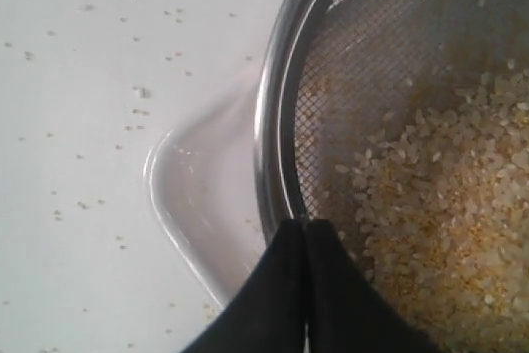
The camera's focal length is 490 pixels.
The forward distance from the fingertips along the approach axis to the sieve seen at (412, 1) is 9.3 centimetres.
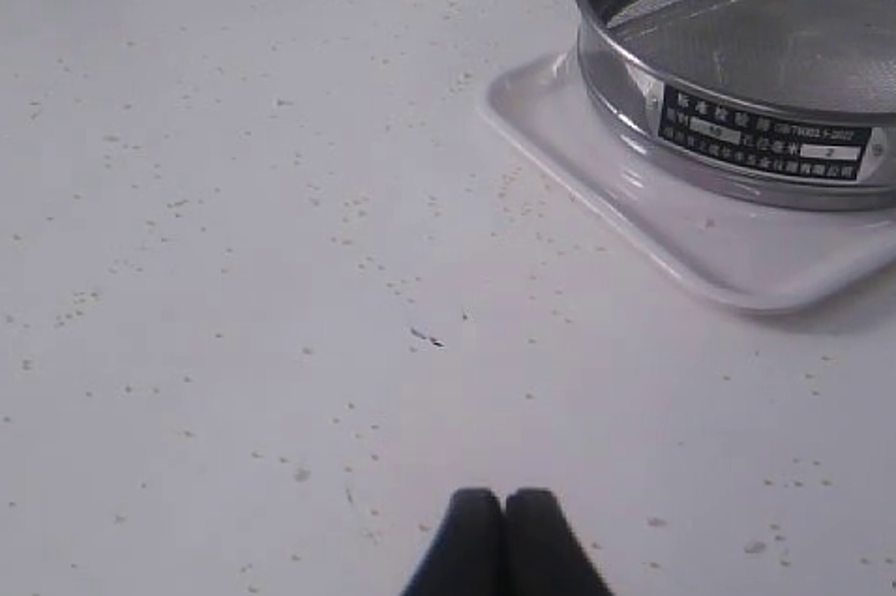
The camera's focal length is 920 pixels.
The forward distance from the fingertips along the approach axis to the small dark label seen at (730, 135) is 24.0 centimetres.
